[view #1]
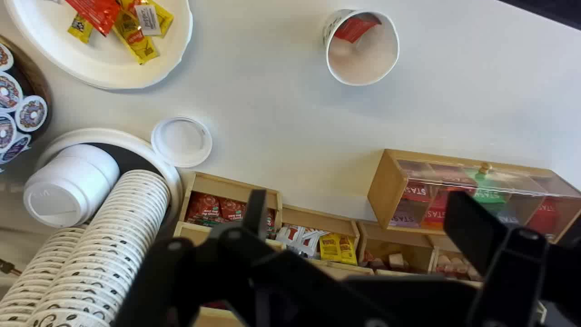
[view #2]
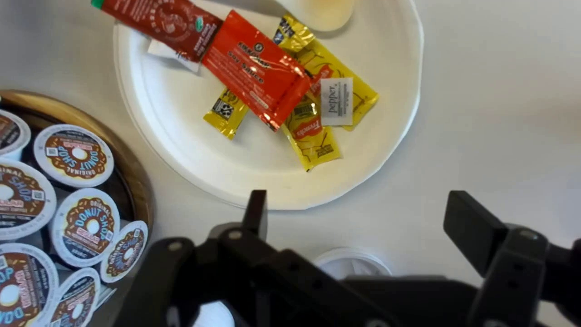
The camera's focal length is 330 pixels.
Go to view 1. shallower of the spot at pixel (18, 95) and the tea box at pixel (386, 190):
The spot at pixel (18, 95)
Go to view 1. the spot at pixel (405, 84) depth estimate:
21 in
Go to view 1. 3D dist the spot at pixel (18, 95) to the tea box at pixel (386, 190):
21 in
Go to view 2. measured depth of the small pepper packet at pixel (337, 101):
10 in
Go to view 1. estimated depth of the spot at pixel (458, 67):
21 in
